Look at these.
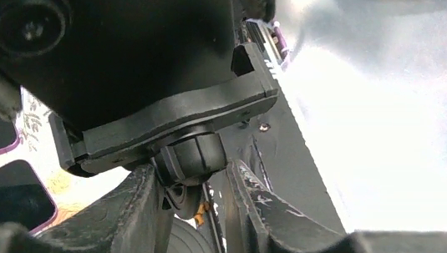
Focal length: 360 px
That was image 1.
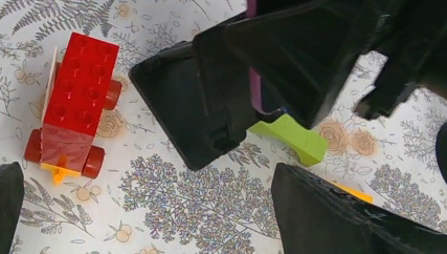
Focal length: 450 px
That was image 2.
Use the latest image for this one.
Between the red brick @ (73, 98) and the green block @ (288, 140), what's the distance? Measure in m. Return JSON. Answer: {"result_m": 0.24}
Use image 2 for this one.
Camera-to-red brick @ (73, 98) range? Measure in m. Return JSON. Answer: {"result_m": 0.26}
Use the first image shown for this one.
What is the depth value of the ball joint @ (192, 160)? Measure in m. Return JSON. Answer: {"result_m": 0.13}
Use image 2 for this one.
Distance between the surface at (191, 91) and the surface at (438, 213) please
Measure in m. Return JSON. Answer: {"result_m": 0.30}
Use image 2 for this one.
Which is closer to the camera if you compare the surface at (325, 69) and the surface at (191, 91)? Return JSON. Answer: {"result": "surface at (325, 69)"}
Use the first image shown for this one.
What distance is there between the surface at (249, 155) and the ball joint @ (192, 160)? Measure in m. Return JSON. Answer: {"result_m": 0.25}
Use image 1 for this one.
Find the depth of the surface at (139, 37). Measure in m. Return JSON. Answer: {"result_m": 0.10}
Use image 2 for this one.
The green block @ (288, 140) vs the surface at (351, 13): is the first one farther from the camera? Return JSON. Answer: {"result": true}
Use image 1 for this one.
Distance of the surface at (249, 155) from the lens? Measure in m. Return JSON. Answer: {"result_m": 0.38}
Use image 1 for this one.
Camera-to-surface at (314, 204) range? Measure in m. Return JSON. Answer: {"result_m": 0.36}
